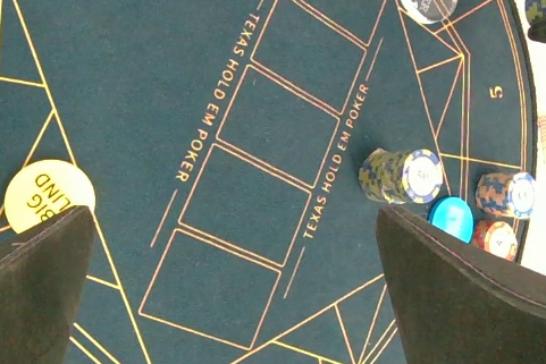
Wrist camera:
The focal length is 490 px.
If this image were projected onto a see-through screen, is the yellow disc at column 49, row 186 on the right or left for viewers on the projector's side?
1: right 2: left
2
If this were one lens of a stereo pair, which would show the larger disparity between left and right images: the yellow disc at column 49, row 186 or the blue disc at column 451, row 217?
1: the yellow disc 2: the blue disc
1
Does nudging the blue disc at column 451, row 217 on its left side, as the camera sees it, move it farther or closer, relative to the yellow disc at column 49, row 186?
1: closer 2: farther
2
For which would a laser rangefinder at the camera measure a shorter light flight time: the yellow disc at column 49, row 186 or the blue disc at column 451, row 217?
1: the blue disc 2: the yellow disc
2
